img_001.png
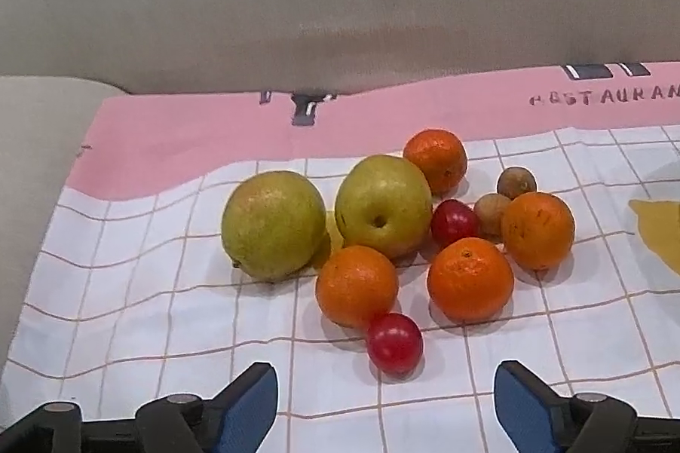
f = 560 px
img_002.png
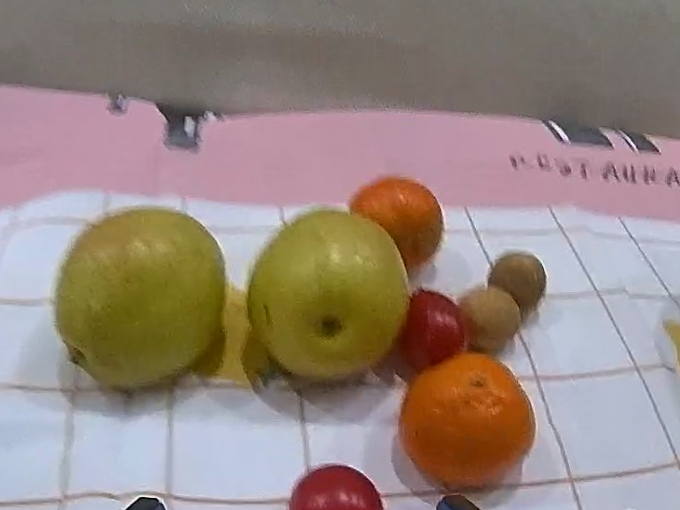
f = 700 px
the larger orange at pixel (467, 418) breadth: 0.045 m
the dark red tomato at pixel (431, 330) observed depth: 0.259 m
